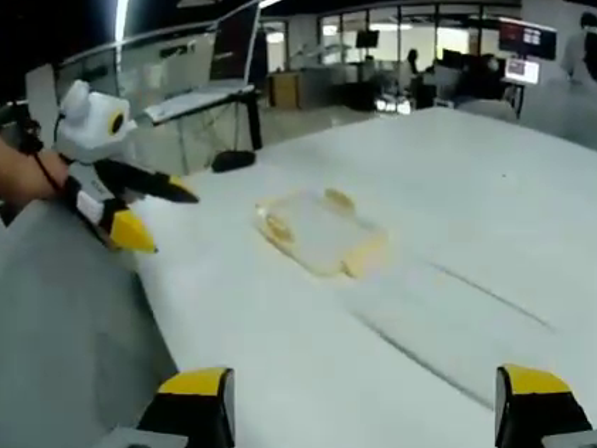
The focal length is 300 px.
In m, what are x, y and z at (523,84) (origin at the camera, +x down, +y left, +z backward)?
(-1.480, -2.202, -2.169)

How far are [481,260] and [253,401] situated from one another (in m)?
0.279

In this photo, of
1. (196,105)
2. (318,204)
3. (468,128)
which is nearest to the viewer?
(318,204)

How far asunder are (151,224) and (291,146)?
0.399 meters

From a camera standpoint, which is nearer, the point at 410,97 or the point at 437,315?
the point at 437,315

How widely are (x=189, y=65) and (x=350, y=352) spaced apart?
202.19 inches

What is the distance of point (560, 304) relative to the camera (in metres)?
0.210

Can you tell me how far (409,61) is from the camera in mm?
4142

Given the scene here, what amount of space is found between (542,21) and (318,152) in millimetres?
4288

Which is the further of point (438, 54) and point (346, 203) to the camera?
point (438, 54)

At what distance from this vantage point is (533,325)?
0.660 ft

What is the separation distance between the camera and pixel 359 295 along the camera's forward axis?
0.919 feet

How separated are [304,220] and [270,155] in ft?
1.079

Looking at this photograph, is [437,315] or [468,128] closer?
[437,315]

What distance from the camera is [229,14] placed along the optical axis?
2.465ft

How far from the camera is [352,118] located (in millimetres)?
4001

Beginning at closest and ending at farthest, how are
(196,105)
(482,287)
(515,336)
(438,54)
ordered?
(515,336), (482,287), (196,105), (438,54)

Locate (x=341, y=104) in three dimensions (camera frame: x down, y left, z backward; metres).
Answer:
(-2.062, -0.665, -4.836)

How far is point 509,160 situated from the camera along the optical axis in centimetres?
55.5

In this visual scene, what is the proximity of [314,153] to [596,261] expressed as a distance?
22.89 inches

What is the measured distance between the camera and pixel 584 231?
29.6 centimetres

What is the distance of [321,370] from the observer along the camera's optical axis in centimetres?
21.5

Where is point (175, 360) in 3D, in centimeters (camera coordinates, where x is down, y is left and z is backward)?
(12.1, 11.8, -23.8)
